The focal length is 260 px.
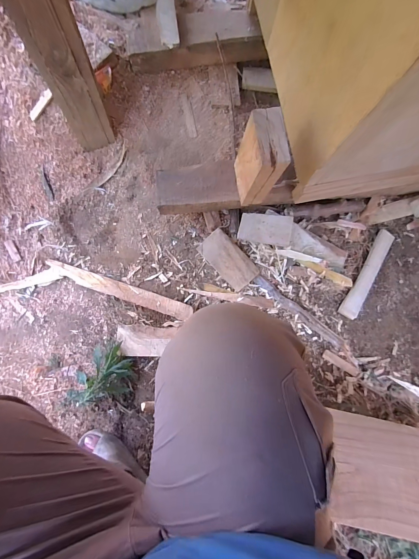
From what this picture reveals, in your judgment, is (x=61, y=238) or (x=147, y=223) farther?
(x=61, y=238)

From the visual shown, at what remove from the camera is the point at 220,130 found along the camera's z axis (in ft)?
2.698

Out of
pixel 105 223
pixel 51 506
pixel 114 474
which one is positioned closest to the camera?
pixel 51 506

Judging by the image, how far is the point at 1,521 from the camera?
32.3 centimetres

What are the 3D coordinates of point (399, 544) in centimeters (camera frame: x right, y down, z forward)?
(44.7, 62.2, 61.6)

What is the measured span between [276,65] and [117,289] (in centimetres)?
74.9

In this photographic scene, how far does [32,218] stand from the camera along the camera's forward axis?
0.910 meters

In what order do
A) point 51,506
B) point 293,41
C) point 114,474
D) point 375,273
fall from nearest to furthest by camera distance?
point 51,506, point 114,474, point 293,41, point 375,273

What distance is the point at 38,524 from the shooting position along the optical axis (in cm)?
34.7

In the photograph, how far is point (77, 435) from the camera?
0.736 m

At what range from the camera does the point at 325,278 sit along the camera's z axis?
2.481 feet

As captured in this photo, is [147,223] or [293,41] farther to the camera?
[147,223]

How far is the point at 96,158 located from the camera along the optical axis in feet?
2.805

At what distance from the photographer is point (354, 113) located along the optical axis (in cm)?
43.8

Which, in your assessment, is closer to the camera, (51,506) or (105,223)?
(51,506)

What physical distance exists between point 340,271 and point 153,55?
2.743 ft

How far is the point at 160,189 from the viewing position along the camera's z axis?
702 mm

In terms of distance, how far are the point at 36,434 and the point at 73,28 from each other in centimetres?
74.7

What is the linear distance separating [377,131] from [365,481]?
689mm

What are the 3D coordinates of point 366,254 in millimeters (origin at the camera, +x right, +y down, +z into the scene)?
(470, -74, 784)

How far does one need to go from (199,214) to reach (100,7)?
720mm

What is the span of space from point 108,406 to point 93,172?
726 millimetres

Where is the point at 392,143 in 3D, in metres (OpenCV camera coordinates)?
(0.379, -0.281, 0.544)
